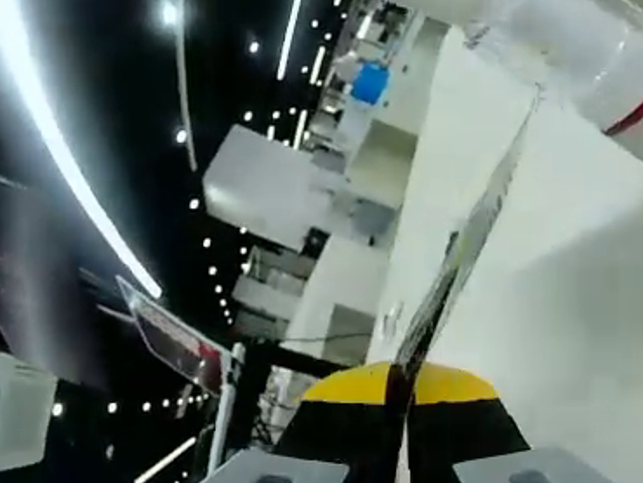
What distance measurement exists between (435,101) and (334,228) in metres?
4.064

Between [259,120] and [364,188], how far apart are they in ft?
8.632

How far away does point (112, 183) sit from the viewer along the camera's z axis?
329.4 centimetres

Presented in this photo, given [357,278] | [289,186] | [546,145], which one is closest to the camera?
[546,145]

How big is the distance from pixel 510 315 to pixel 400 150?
12.492ft

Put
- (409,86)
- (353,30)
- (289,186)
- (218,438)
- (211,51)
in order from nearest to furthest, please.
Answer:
1. (218,438)
2. (409,86)
3. (211,51)
4. (289,186)
5. (353,30)

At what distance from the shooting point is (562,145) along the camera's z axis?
0.687 ft

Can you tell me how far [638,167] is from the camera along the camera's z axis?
129mm

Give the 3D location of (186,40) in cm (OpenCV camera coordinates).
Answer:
(-151.9, -200.3, 326.8)

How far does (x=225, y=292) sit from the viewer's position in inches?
237.50

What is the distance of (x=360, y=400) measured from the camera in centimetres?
8.8

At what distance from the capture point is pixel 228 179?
4868mm

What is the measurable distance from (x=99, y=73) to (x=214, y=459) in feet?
10.005

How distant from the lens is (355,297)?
6.737 feet

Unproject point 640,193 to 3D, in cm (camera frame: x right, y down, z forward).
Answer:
(14.9, -1.9, 12.5)

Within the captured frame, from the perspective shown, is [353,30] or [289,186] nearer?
[289,186]

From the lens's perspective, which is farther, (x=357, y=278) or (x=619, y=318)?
(x=357, y=278)

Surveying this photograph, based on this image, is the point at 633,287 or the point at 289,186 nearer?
the point at 633,287

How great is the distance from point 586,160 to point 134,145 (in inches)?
154.12

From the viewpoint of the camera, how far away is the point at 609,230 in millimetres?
143

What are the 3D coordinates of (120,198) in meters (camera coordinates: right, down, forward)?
(-2.195, -0.384, 3.538)

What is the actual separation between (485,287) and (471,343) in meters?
0.045

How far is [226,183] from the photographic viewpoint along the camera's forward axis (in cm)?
485.5
